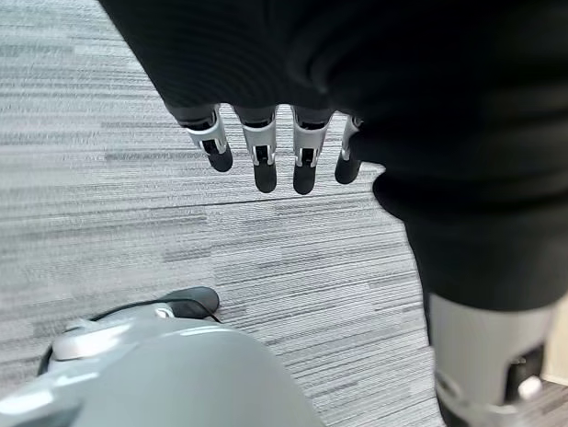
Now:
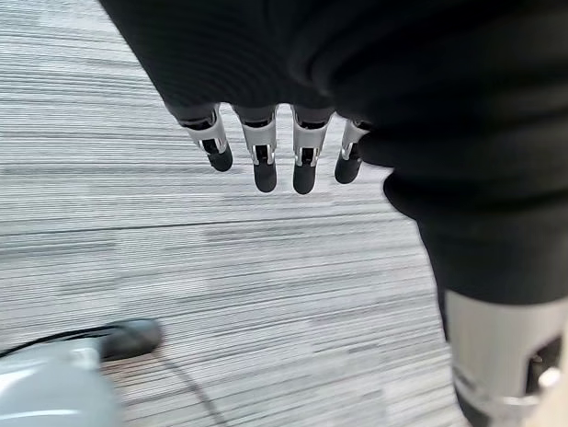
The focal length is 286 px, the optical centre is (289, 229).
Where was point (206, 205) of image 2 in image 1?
hidden
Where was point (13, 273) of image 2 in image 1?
[121, 246]
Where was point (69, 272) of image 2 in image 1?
[170, 242]
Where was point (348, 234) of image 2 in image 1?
hidden
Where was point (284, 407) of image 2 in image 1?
[351, 357]
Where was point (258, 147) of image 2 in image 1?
on the gripper
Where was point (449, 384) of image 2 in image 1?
hidden
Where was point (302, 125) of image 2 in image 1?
on the gripper
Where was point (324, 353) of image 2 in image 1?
[380, 310]
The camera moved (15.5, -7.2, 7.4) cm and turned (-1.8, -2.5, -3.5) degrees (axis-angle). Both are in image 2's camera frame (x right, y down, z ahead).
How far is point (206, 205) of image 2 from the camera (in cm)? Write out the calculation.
Same point in image 1: hidden, so can't triangulate
Estimated depth ≈ 51.8 cm
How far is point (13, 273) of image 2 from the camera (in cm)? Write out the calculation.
Same point in image 1: (121, 246)
Lens distortion: small
With the camera's turn undone = (121, 246) rotated by (1.8, 2.5, 3.5) degrees = (137, 227)
Parallax in x = 137 − 13 = 124 px
Pixels from centre = 137 − 289 = -152 px
Depth = (focal length × move right − pixels from centre × move ahead) ÷ parallax = (286 × 15.5 − (-152) × 7.4) ÷ 124 = (4433 − (-1124.8)) ÷ 124 = 5557.8 ÷ 124 = 44.8 cm
